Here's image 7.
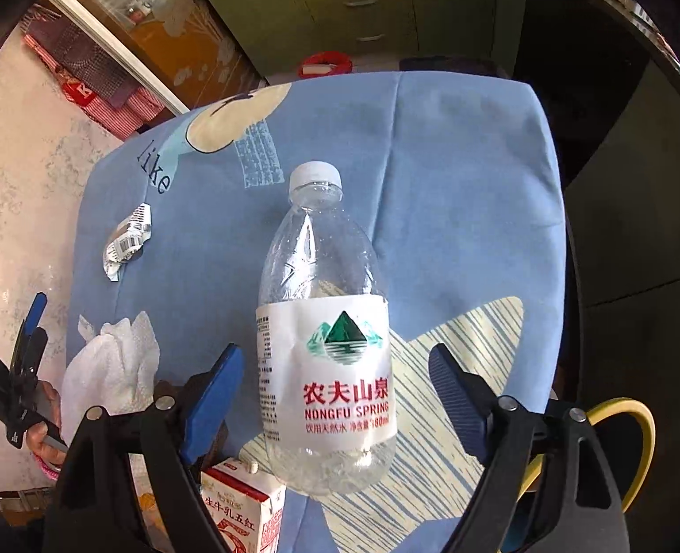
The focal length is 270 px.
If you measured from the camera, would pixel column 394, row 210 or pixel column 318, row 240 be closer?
The nearer one is pixel column 318, row 240.

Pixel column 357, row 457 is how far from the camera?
Roughly 93 mm.

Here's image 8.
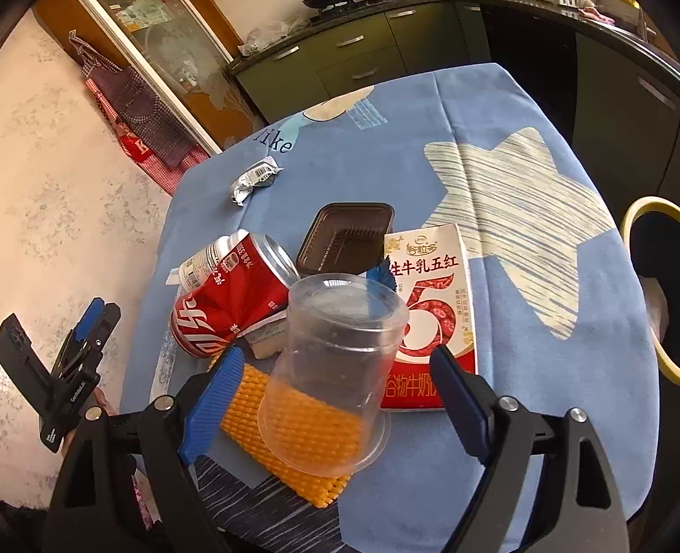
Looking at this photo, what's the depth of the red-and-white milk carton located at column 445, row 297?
143 mm from the camera.

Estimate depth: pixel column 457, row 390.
Looks like 83 mm.

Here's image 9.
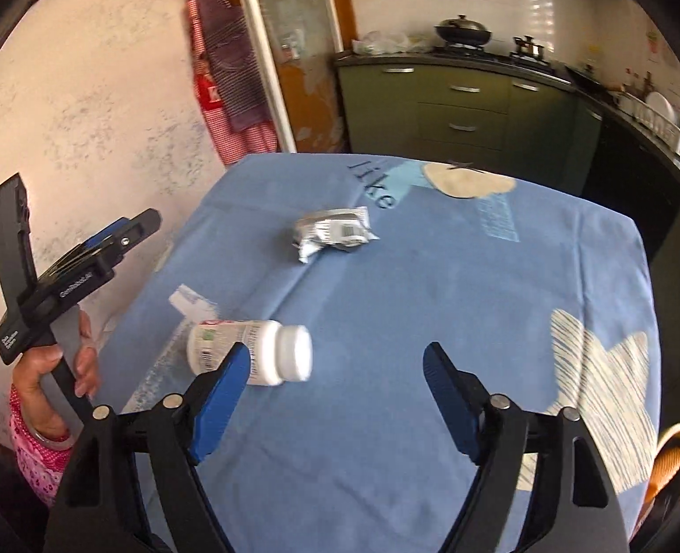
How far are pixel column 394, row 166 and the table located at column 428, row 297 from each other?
~184 mm

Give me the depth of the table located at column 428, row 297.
That's 217 mm.

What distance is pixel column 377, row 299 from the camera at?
About 225 mm.

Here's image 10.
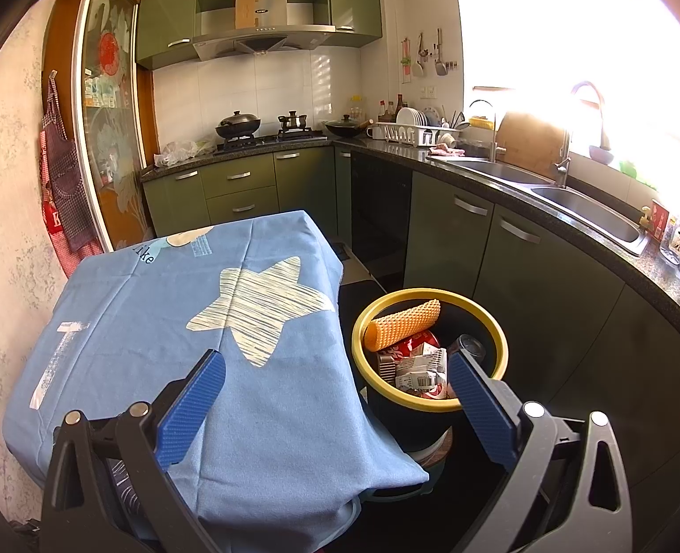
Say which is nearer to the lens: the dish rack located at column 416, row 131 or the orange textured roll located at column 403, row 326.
The orange textured roll, it seems.

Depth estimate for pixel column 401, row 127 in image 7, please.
It's 170 mm away.

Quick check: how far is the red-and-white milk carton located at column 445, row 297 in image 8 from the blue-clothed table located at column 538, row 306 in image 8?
It's about 76 mm.

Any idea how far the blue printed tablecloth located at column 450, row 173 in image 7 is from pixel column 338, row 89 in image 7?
Somewhere around 110 mm.

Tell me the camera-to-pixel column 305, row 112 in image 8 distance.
Depth: 375 mm.

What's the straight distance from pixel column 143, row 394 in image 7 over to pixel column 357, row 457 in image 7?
Just about 209 mm.

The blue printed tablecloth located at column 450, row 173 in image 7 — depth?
I'd estimate 161 mm.

